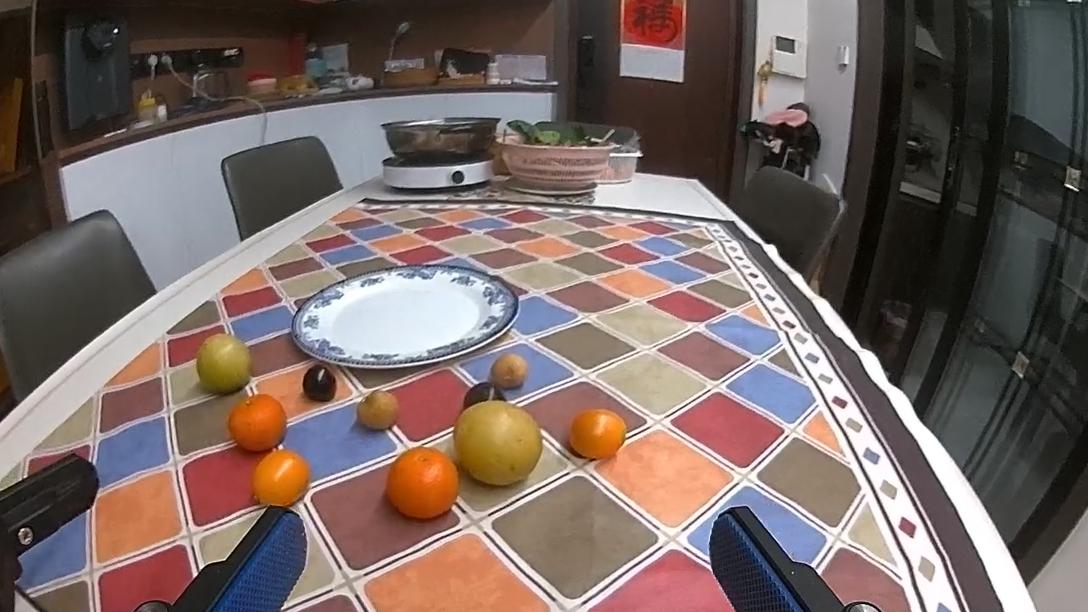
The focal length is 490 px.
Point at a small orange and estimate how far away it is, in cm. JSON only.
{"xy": [422, 482], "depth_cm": 24.8}
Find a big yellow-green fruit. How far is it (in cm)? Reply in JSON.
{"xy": [498, 439], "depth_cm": 26.2}
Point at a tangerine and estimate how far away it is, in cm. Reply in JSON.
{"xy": [258, 420], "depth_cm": 29.1}
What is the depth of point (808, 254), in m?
0.677
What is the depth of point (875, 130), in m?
1.365
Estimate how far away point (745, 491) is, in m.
0.274
